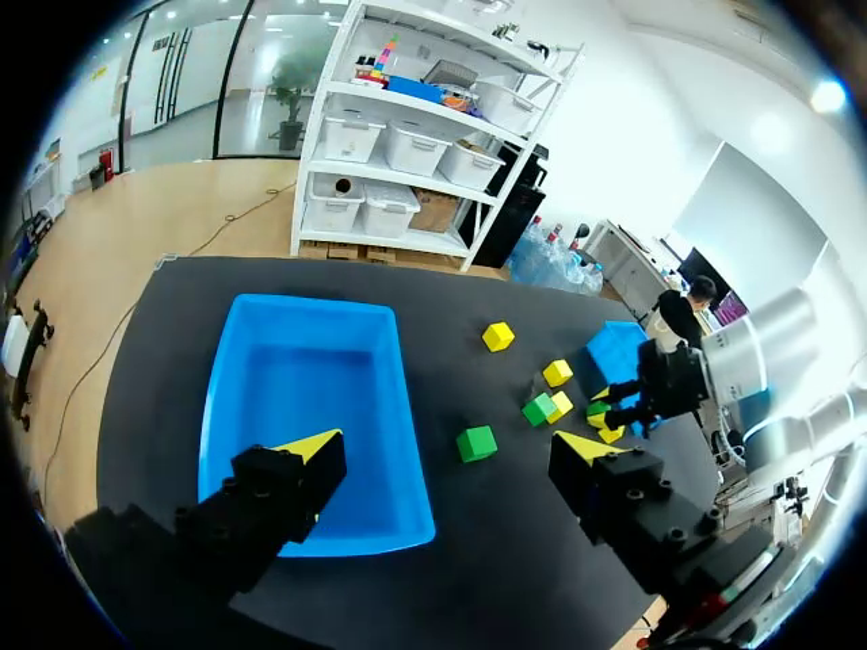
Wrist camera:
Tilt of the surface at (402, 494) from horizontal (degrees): 87 deg
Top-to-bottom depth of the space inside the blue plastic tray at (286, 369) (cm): 6.8 centimetres
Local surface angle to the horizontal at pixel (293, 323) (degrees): 89 deg
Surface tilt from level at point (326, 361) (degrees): 2 deg
